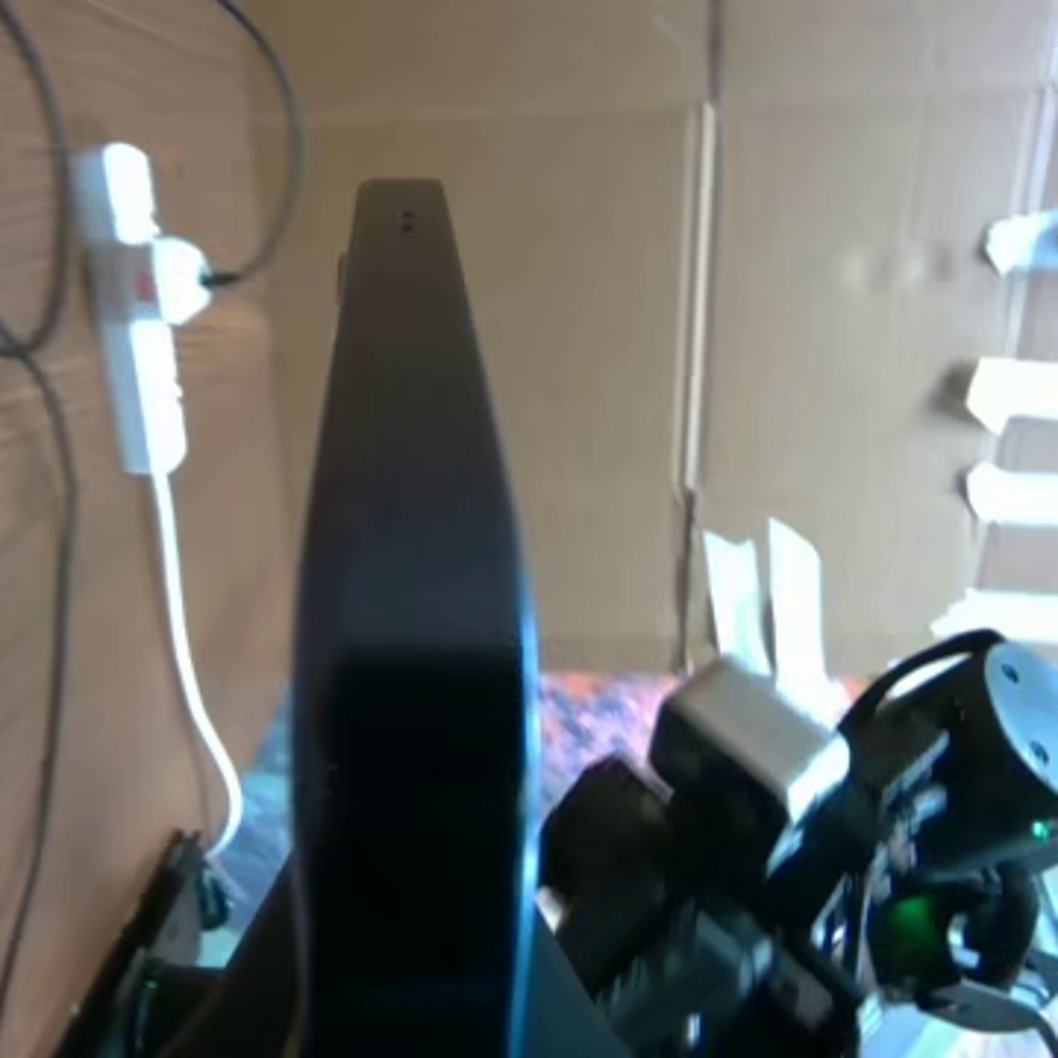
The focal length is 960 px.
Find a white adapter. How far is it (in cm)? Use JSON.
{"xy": [145, 265], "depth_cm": 57.3}
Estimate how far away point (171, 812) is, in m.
0.716
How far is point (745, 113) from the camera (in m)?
0.890
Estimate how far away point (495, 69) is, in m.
0.903
